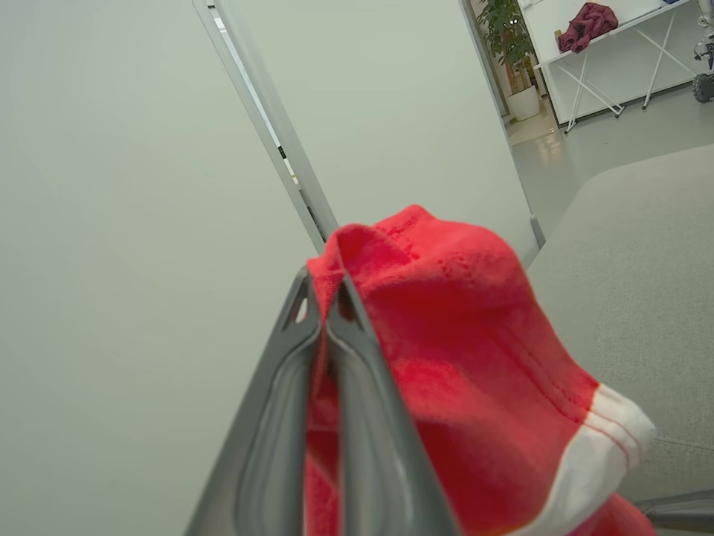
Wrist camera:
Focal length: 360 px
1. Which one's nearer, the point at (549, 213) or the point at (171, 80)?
The point at (171, 80)
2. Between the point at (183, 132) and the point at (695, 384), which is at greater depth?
The point at (183, 132)
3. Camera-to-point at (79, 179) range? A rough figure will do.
Around 47 cm
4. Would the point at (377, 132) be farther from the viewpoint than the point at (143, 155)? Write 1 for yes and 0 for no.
1
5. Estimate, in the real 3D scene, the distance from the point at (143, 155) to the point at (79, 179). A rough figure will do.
Around 10 cm
